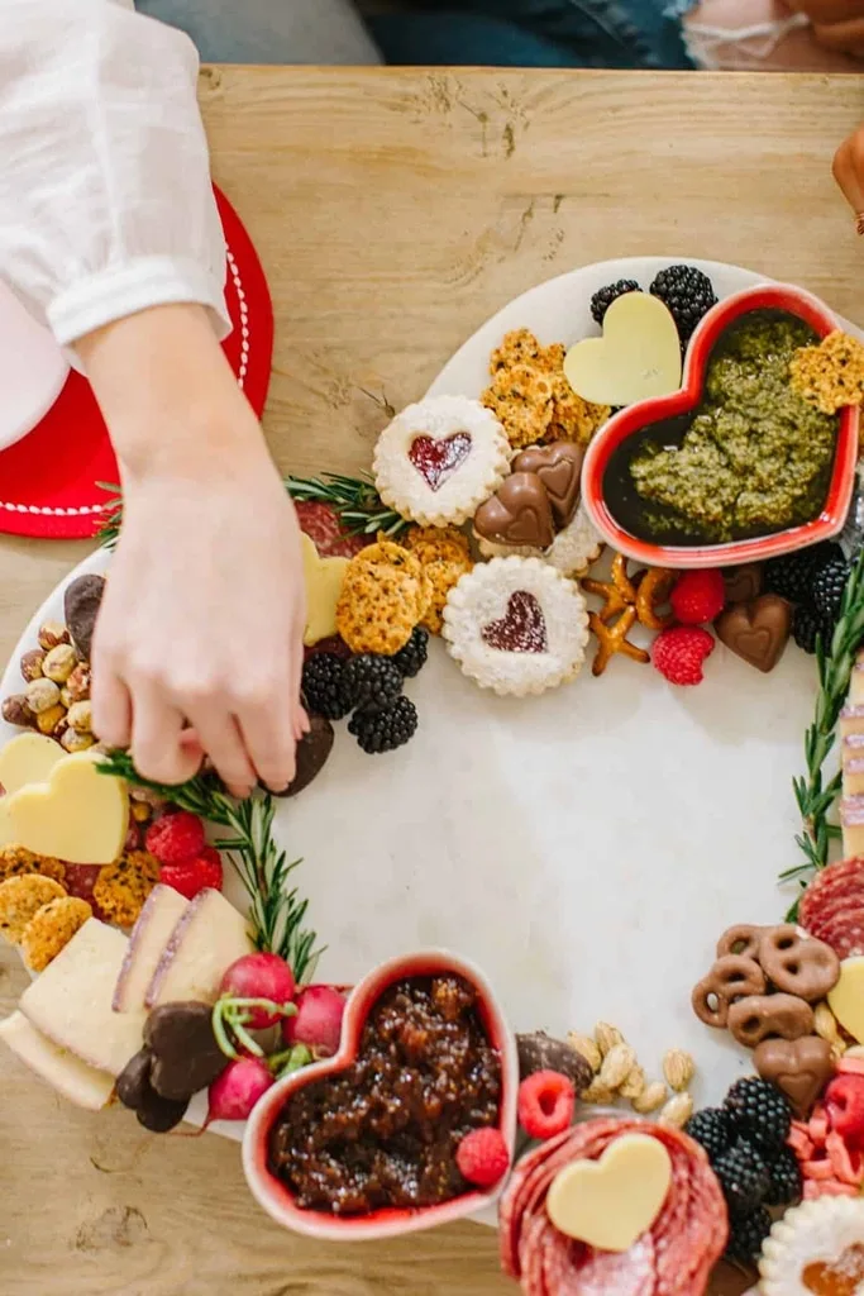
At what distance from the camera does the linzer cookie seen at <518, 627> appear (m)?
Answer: 0.777m
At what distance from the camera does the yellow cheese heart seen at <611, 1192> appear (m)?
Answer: 0.684m
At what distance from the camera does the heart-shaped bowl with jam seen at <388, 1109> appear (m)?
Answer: 0.703m
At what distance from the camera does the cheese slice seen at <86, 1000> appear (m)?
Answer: 0.726m
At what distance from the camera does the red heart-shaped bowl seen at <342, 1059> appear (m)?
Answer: 0.707m
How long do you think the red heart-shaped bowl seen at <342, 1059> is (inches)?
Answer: 4.8in
